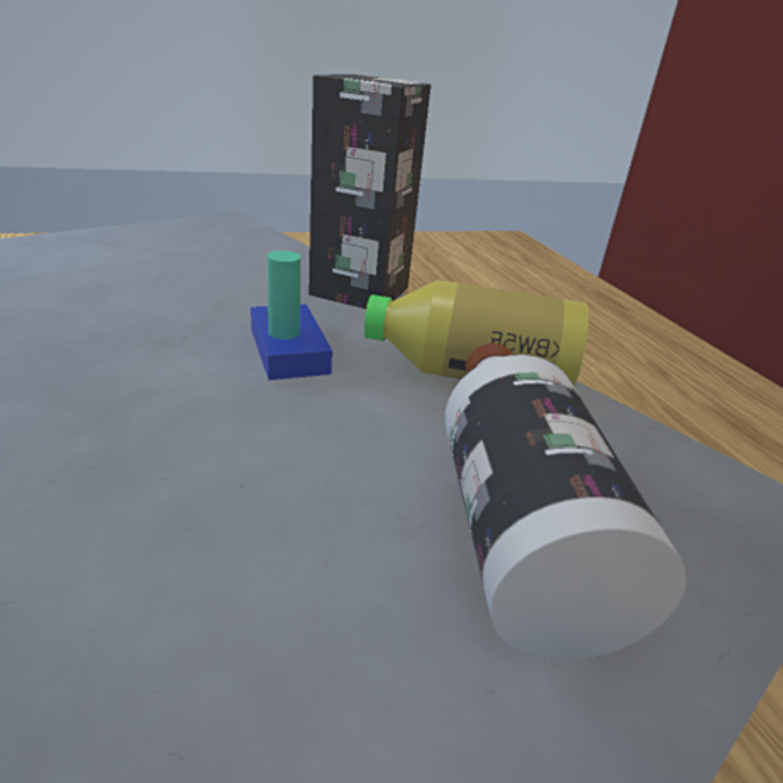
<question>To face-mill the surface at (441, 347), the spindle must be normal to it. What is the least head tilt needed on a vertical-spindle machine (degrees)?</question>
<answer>87</answer>
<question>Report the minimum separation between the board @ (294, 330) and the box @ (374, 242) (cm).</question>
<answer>6</answer>
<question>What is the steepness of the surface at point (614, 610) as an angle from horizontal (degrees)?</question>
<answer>90</answer>
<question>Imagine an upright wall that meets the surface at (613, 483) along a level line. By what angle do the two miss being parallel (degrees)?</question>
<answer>74</answer>
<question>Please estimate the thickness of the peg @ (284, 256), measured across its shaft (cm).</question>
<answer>2</answer>
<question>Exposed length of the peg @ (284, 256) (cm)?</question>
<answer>5</answer>
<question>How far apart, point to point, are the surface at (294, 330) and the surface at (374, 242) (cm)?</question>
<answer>12</answer>
